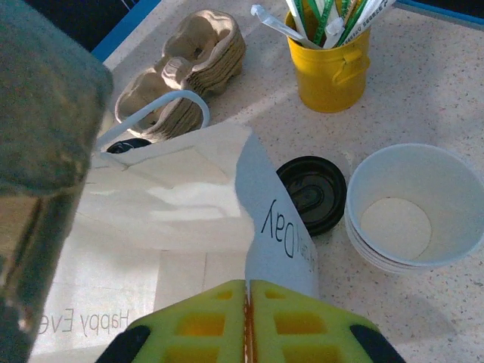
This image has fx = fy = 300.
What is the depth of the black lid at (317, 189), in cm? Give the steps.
True size ≈ 8.5 cm
Edges: (301, 157), (336, 223)
Size in pixels = √((336 - 301)² + (223 - 157)²) = 75 px
Depth = focal length × true size / size in pixels = 300 × 8.5 / 75 = 34.0 cm
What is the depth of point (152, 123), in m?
0.45
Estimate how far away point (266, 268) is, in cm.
12.3
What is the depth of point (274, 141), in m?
0.41
